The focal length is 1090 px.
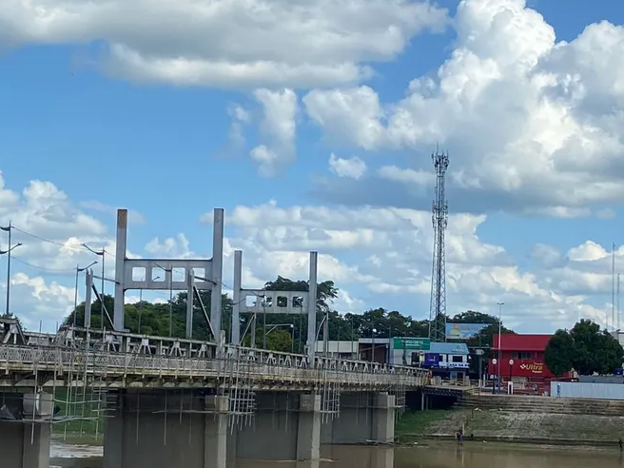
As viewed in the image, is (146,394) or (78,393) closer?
(78,393)

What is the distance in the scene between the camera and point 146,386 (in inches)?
2084

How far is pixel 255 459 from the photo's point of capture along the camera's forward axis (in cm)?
7504

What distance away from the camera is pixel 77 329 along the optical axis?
4861 cm

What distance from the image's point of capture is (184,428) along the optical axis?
201 feet

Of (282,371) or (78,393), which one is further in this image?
(282,371)

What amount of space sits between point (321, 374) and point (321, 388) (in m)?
1.47

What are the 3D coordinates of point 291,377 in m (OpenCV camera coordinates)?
(-1.37, 9.59, 72.93)

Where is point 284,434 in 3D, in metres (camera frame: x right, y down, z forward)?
(-1.89, 13.95, 75.76)

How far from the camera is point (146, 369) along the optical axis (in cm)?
5110

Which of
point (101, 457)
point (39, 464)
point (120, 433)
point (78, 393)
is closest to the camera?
point (39, 464)

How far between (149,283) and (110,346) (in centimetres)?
1973

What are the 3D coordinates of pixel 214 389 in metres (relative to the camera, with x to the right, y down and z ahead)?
(-5.50, 8.78, 61.61)

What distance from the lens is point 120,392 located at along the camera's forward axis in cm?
6147

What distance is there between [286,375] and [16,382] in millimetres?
33201

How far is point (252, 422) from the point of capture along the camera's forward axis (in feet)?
250

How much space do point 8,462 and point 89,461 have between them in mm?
27741

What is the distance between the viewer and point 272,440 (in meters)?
75.8

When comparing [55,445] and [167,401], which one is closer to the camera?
[167,401]

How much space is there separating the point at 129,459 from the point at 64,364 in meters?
19.5

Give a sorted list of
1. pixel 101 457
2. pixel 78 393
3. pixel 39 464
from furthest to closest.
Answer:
pixel 101 457, pixel 78 393, pixel 39 464

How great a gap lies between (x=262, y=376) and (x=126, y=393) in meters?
8.85

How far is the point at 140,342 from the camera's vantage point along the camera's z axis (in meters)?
57.4
